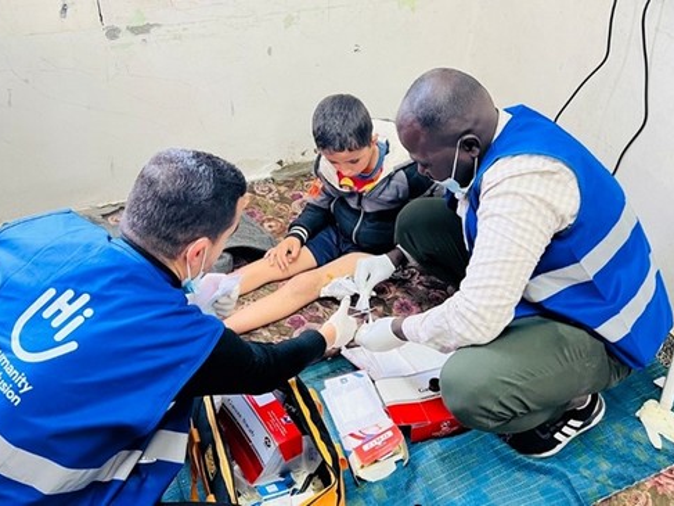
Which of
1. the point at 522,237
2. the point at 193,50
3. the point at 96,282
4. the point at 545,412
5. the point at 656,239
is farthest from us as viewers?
the point at 193,50

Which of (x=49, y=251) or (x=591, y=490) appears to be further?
(x=591, y=490)

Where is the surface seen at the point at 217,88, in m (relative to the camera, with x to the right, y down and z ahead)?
(-0.41, -0.57, 2.33)

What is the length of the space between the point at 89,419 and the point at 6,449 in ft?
0.41

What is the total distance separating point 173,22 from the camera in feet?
7.08

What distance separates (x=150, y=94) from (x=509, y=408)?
1.55 metres

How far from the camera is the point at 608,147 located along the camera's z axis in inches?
79.1

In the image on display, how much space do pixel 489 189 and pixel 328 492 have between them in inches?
26.7

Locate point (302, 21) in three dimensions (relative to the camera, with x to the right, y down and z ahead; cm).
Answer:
(-12, -79, 231)

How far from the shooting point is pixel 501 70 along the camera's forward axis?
7.93 feet

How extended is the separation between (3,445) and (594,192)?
1128 millimetres

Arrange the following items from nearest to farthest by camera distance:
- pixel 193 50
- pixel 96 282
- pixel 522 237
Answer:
pixel 96 282, pixel 522 237, pixel 193 50

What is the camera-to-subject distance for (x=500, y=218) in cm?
126

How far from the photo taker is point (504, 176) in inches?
49.9

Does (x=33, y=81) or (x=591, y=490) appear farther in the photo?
(x=33, y=81)

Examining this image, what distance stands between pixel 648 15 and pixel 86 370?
5.34ft

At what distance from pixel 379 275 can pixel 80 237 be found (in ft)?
3.18

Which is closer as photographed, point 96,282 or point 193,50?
point 96,282

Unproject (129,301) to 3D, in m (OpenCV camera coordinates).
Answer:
(-0.31, 0.07, 1.03)

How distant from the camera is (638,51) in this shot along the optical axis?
182cm

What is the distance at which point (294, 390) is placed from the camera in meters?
1.48

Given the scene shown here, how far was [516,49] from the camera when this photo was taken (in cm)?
231

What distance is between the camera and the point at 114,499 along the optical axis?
1135mm
